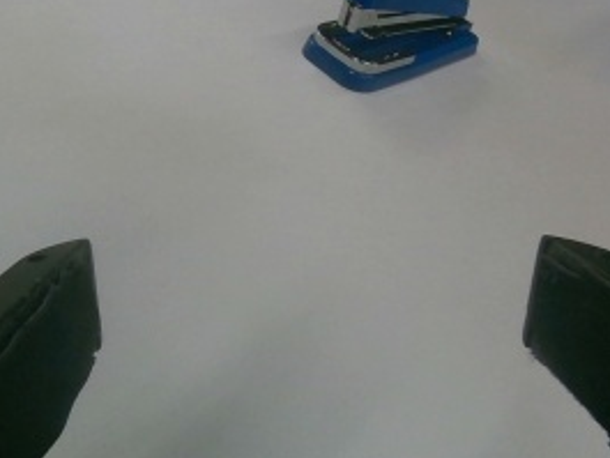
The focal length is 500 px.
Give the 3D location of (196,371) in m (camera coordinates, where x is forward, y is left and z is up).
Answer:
(0.161, 0.036, -0.047)

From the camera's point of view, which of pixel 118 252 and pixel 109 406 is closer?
pixel 109 406

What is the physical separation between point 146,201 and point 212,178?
3.3cm

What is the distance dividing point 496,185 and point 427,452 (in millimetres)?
155

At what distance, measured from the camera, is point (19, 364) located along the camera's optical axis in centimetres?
6.5

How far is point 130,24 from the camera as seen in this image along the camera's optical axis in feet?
0.981

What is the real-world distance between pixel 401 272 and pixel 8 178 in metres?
0.168

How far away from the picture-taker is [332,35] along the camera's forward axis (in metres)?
0.307

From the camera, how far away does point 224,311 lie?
17.9 cm

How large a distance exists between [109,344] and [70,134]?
0.111 m

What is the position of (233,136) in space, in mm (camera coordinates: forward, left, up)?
(248, 36, 46)

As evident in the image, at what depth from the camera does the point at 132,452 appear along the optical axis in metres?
0.140

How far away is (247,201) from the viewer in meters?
0.220

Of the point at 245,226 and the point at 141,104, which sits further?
the point at 141,104

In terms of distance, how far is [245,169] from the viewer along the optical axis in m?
0.234

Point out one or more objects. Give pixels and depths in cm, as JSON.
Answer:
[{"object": "stapler", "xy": [392, 26], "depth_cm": 31.1}]

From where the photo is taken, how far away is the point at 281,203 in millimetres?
224

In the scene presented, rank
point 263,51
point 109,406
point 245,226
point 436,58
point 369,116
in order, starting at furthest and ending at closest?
point 436,58
point 263,51
point 369,116
point 245,226
point 109,406
